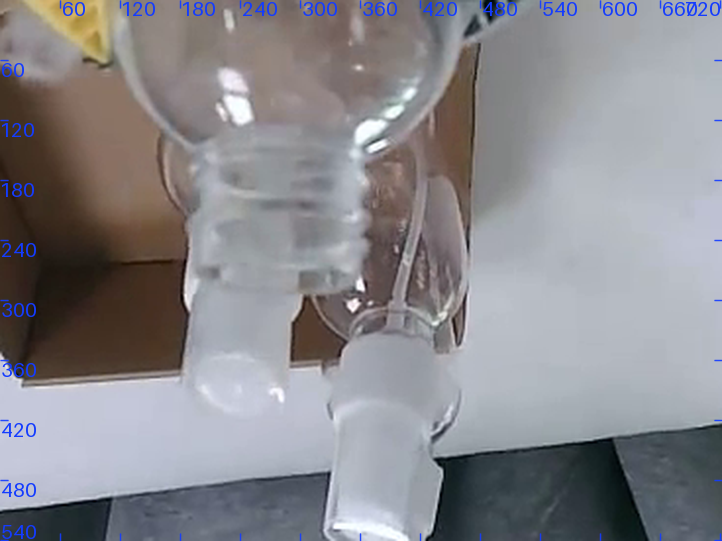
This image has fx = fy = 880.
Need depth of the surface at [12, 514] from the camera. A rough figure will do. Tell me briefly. Maybe 563 mm.
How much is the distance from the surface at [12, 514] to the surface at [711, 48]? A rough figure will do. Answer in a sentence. It comes to 486 mm.
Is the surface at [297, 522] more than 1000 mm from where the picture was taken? no
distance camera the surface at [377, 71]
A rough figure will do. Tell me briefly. Roughly 100 mm.
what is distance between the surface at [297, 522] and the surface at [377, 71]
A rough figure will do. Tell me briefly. Best guess: 438 mm.
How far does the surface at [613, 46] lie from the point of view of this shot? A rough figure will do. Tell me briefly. Estimated at 280 mm.
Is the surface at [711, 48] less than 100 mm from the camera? no
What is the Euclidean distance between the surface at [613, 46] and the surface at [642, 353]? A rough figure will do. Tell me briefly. Best guess: 184 mm.
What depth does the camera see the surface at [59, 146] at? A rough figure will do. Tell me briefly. Maybe 299 mm.
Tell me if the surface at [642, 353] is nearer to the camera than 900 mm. yes
